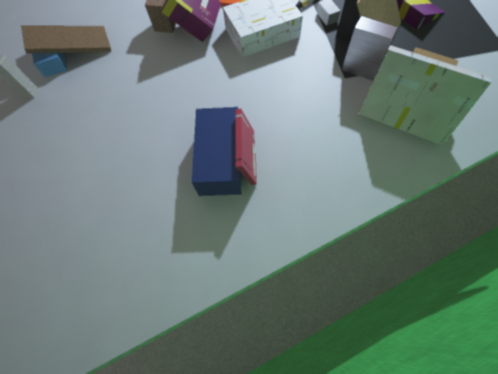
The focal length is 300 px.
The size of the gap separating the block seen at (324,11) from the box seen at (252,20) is 7 centimeters.
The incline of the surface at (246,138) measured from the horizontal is 73°.
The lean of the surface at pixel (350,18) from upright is 0°.
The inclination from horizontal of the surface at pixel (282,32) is 90°.
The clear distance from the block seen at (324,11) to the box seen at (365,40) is 11 centimeters.
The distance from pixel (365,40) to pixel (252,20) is 22 centimeters.
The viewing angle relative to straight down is 24°.
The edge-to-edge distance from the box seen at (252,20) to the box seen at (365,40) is 12 centimeters.
